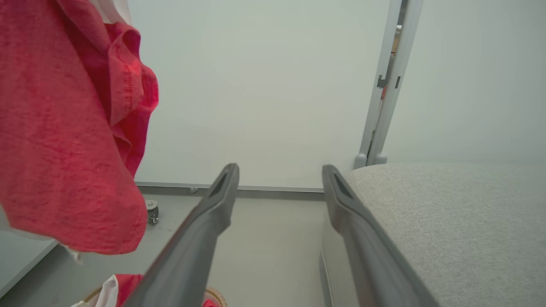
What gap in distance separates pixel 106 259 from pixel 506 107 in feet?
4.366

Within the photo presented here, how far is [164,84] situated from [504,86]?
1.049 m

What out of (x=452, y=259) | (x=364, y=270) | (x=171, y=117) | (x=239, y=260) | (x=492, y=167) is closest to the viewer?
(x=364, y=270)

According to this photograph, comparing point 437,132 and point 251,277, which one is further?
point 437,132

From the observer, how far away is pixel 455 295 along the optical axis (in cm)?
21.2

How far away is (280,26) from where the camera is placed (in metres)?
0.571

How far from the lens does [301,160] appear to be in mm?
757

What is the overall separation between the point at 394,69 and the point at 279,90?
346 mm

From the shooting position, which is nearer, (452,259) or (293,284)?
(452,259)

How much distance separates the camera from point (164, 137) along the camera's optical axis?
2.440 ft

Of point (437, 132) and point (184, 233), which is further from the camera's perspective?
point (437, 132)

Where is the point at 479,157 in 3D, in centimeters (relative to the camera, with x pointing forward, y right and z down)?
(70.8, 72.7, 1.6)

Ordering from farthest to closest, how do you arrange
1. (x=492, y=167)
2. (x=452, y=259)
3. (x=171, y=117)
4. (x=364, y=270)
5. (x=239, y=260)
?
(x=171, y=117) → (x=239, y=260) → (x=492, y=167) → (x=452, y=259) → (x=364, y=270)

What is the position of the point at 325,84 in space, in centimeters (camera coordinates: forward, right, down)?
(63.6, 16.2, -20.8)

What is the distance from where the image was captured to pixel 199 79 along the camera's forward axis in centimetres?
64.6

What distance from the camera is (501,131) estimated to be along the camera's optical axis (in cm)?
66.1

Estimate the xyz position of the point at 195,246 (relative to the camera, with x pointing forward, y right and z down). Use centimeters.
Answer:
(6.6, -2.5, 3.0)

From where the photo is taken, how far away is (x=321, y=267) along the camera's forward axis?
604 millimetres

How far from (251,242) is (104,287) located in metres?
0.391

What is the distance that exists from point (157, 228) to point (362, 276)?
0.832 meters

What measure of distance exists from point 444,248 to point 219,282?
1.743ft

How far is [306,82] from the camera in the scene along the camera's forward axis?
0.637 m

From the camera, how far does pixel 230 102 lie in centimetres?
67.5
